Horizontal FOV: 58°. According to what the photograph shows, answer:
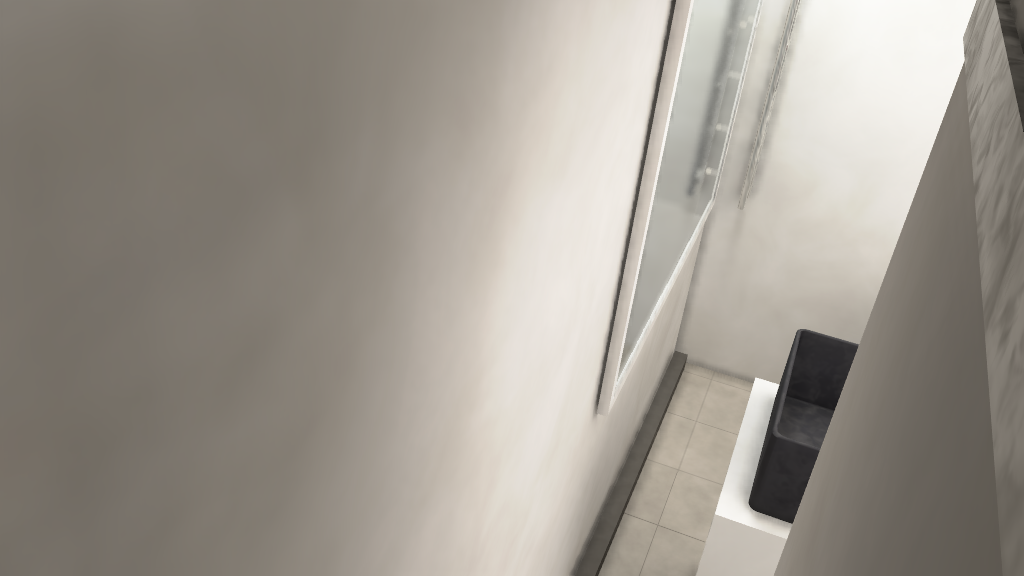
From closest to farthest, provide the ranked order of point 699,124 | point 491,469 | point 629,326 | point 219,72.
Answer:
1. point 219,72
2. point 491,469
3. point 629,326
4. point 699,124

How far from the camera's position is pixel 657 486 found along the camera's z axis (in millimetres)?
3595

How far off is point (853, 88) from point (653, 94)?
1.763 meters

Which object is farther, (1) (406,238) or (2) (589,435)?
(2) (589,435)

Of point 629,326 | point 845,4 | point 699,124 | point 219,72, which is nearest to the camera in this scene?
point 219,72

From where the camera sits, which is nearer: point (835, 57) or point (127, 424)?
point (127, 424)

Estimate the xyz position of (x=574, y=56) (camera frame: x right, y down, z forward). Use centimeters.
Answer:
(9.2, -33.9, 135.6)

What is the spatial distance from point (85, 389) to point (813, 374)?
7.851ft

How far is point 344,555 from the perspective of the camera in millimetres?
1052

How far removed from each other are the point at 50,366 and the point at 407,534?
78.9cm

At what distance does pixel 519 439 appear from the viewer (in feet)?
5.703

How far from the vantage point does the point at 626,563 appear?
3254 millimetres

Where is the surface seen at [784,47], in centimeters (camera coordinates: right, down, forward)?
(98.0, -86.5, 332.5)

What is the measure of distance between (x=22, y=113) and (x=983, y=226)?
49.0 centimetres

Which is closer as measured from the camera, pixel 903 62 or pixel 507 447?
pixel 507 447

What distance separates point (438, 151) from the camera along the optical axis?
975mm

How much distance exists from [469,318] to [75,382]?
71.7cm

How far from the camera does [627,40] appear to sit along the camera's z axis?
1.643 meters

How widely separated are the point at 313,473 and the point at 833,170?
3.153 metres

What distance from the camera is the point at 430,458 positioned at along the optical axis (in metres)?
1.252

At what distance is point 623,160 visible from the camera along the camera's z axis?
191.5 centimetres

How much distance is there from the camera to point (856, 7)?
332.4cm

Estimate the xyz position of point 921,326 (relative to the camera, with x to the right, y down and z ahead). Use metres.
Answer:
(0.283, 0.027, 0.639)
